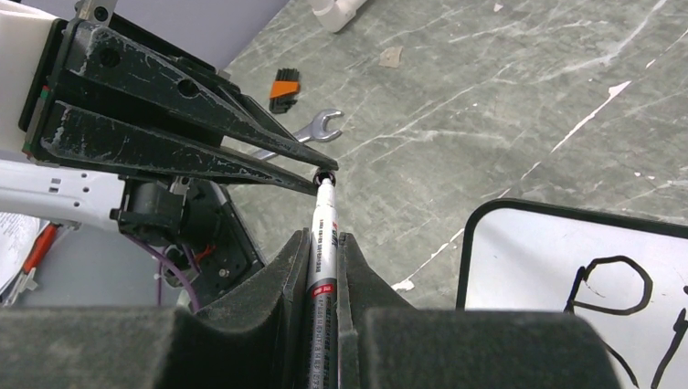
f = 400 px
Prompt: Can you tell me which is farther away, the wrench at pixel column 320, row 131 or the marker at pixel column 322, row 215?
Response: the wrench

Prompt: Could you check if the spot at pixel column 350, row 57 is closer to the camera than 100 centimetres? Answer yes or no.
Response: yes

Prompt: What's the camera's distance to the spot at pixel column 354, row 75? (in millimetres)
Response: 558 millimetres

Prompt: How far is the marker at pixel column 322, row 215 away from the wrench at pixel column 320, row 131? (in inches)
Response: 16.0 inches

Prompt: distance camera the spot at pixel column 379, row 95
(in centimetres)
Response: 52.6 centimetres

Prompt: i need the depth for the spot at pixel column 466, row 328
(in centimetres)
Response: 3.4 centimetres

